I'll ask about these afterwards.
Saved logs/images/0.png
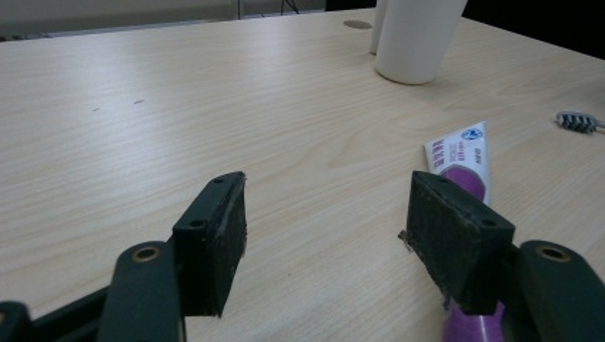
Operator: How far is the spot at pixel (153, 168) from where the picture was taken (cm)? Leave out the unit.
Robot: 20.2
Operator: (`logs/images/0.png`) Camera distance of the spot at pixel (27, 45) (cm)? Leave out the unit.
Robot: 33.0
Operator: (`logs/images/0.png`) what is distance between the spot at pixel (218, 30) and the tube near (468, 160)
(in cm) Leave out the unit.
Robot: 36.5
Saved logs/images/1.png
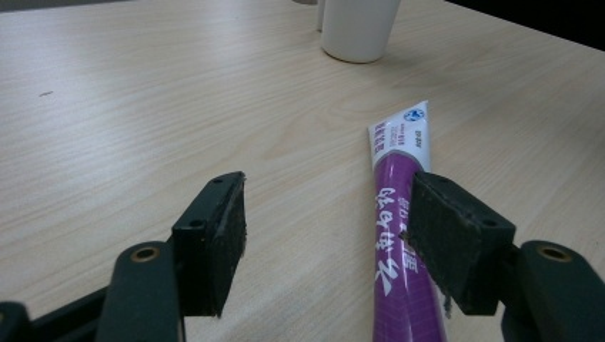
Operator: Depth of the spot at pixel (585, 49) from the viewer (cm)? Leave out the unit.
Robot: 44.0
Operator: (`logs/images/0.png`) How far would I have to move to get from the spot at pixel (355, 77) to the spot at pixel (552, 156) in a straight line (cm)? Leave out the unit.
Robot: 19.4
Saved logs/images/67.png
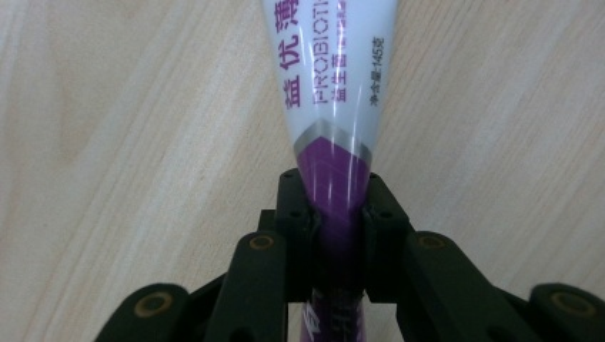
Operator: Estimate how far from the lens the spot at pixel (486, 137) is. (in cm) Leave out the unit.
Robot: 11.0
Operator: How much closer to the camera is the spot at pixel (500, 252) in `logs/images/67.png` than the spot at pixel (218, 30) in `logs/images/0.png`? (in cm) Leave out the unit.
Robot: 30.2
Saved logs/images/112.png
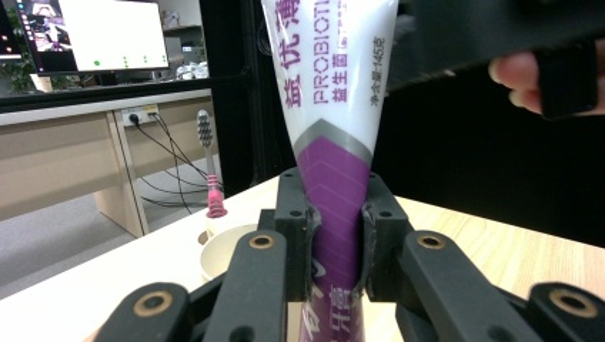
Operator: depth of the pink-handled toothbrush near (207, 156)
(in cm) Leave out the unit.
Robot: 26.4
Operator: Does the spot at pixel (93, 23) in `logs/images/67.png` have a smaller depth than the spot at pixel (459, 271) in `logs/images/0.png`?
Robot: no
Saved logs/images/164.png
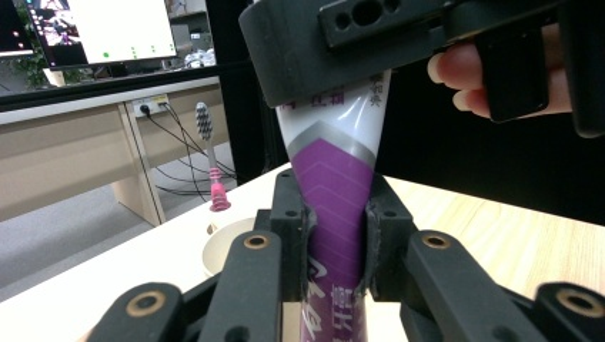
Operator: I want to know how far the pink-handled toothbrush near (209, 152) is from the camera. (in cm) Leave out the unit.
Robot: 26.2
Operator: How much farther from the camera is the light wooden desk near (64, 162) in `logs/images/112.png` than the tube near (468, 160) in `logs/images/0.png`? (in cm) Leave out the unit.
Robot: 105.3
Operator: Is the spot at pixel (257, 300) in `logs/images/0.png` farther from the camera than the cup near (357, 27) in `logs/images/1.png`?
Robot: no
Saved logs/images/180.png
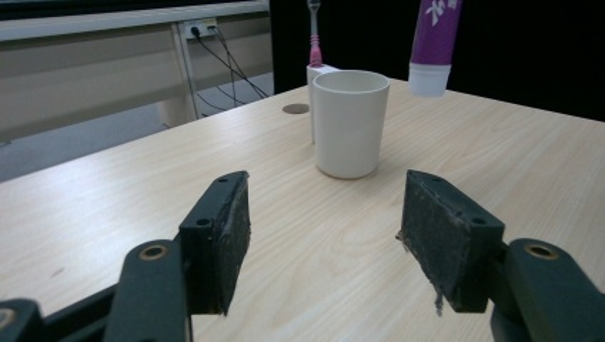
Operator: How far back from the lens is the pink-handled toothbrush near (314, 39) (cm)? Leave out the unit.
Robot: 35.1
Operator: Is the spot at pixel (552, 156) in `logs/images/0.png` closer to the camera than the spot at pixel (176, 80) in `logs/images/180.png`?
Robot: yes
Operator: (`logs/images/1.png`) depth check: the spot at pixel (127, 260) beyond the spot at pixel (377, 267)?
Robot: no
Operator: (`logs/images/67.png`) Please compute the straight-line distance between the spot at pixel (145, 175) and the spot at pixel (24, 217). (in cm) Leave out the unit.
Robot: 5.2
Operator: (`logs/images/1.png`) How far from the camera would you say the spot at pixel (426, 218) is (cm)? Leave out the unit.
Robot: 9.0
